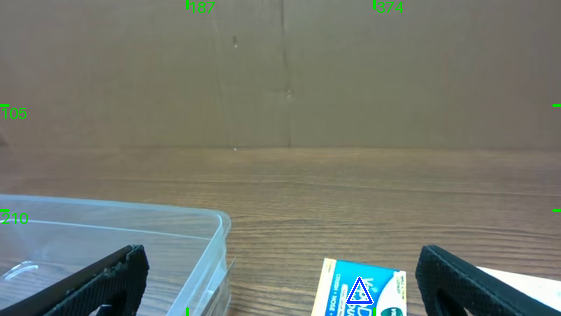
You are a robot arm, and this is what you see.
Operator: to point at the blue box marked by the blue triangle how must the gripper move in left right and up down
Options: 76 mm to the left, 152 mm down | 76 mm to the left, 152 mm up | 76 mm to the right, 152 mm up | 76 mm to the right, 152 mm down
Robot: 76 mm to the right, 152 mm down
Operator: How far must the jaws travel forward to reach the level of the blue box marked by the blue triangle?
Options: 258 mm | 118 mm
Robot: 118 mm
